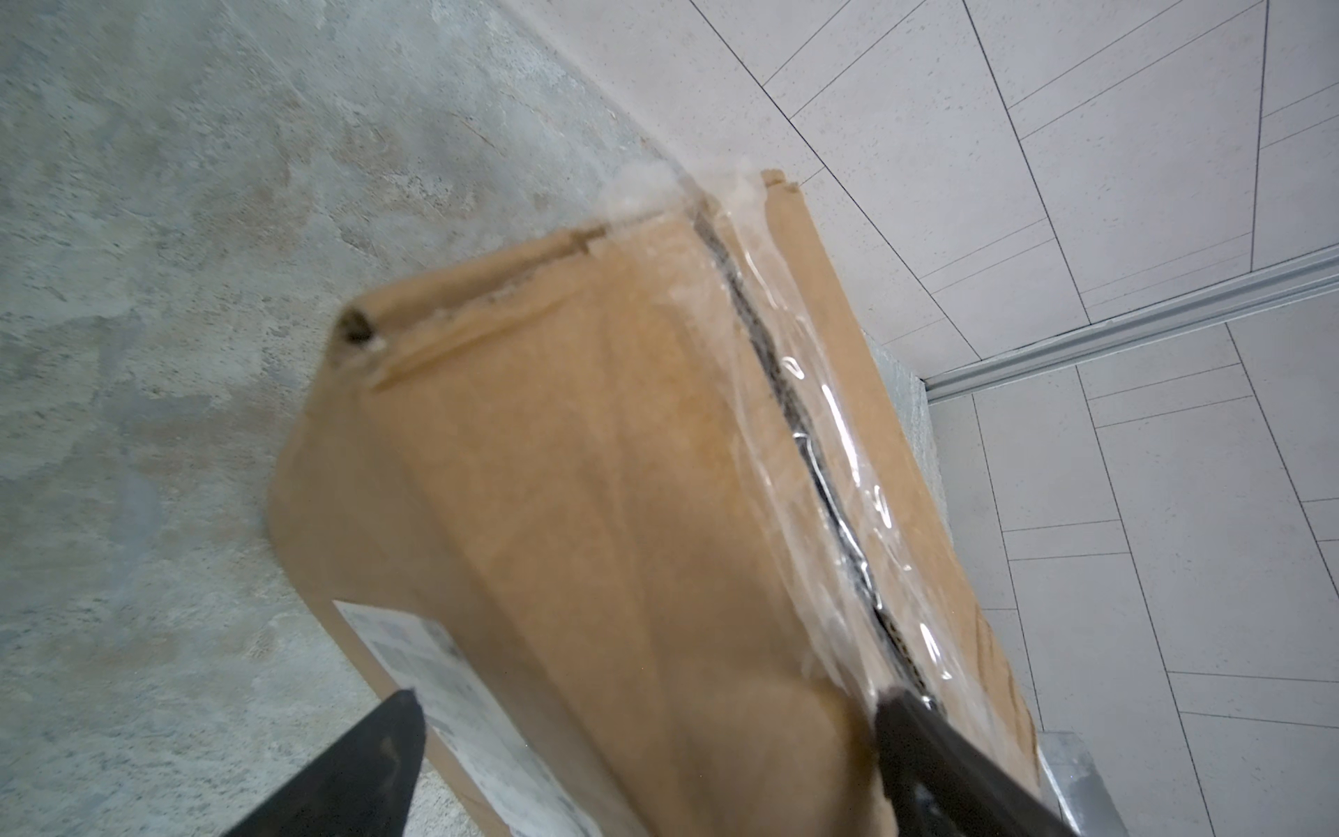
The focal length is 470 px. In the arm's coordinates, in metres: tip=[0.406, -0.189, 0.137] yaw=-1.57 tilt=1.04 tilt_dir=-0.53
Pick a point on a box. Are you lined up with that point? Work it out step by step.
Box: pixel (597, 463)
Where the gripper would land if lowered vertically: (425, 682)
Offset right in the image ≈ -0.034 m, ignoring height (the point only appears right of the landing spot because of the viewpoint)
Offset up in the image ≈ 0.035 m
Image right, in the arm's axes = (cos(yaw), sin(yaw)) = (cos(-1.57), sin(-1.57)) = (0.001, -1.000)
Image up, in the arm's axes = (-sin(yaw), cos(yaw)) = (1.000, 0.001)
Move = offset right × image right + offset up × image up = -0.034 × (0.001, -1.000) + 0.035 × (1.000, 0.001) = (0.035, 0.034) m
Goal = tip + move = (0.406, -0.189) + (0.035, 0.034) = (0.441, -0.155) m
Length of the move = √(0.035² + 0.034²) = 0.049 m
Lined up (within 0.02 m)? 0.049 ≥ 0.02, so no
